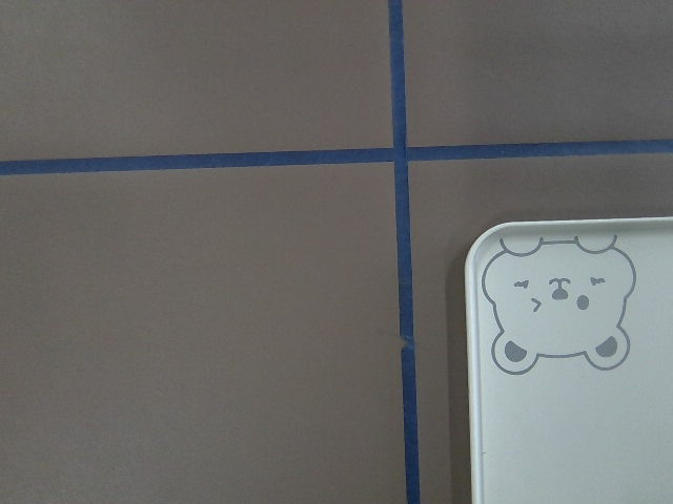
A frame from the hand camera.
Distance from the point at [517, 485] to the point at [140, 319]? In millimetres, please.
296 mm
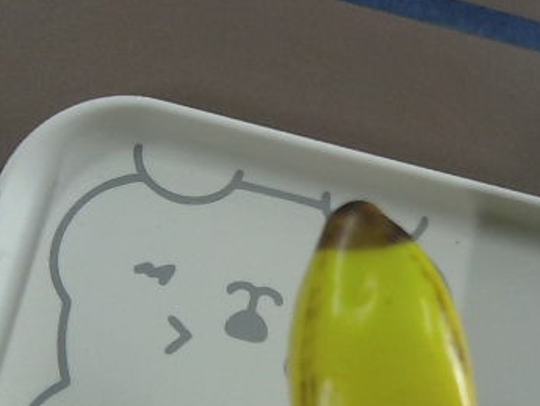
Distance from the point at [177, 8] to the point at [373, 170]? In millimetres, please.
75 mm
